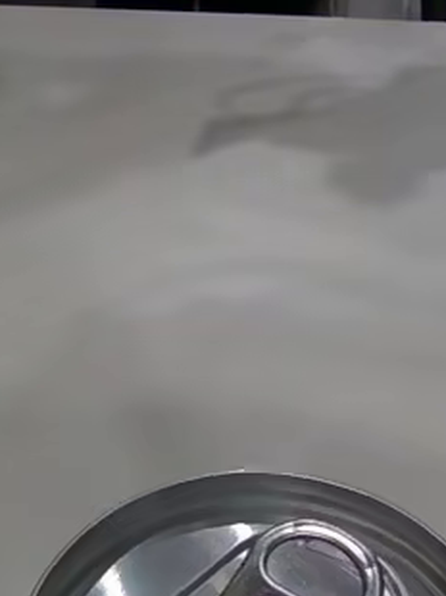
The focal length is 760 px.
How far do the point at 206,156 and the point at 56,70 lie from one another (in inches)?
9.40

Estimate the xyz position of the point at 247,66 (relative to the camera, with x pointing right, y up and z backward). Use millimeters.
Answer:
(20, 194, -680)

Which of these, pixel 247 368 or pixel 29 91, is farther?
pixel 29 91

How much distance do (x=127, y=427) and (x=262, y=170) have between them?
0.826ft

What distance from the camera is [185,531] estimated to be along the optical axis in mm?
90

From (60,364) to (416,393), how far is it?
0.138 metres

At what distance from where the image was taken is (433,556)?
0.283 ft

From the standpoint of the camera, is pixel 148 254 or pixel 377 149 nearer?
pixel 148 254

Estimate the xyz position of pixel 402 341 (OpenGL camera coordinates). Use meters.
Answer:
(0.074, -0.018, -0.314)

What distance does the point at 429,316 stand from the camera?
33.1 cm

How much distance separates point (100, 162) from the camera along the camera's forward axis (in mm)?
487

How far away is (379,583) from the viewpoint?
0.272ft

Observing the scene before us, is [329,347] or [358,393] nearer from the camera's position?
[358,393]

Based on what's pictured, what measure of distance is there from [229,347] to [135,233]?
0.380ft

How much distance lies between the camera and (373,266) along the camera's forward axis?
36.9cm

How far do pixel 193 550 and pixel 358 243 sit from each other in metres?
0.318

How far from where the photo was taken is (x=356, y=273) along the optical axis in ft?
1.193

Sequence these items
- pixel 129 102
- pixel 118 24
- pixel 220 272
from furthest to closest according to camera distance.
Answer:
1. pixel 118 24
2. pixel 129 102
3. pixel 220 272

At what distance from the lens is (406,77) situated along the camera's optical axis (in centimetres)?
64.4

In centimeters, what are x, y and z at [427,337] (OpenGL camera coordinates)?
(8.5, -1.7, -31.7)

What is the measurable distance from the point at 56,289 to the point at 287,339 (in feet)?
0.364

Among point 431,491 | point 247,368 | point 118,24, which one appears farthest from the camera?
point 118,24

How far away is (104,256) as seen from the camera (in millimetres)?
380
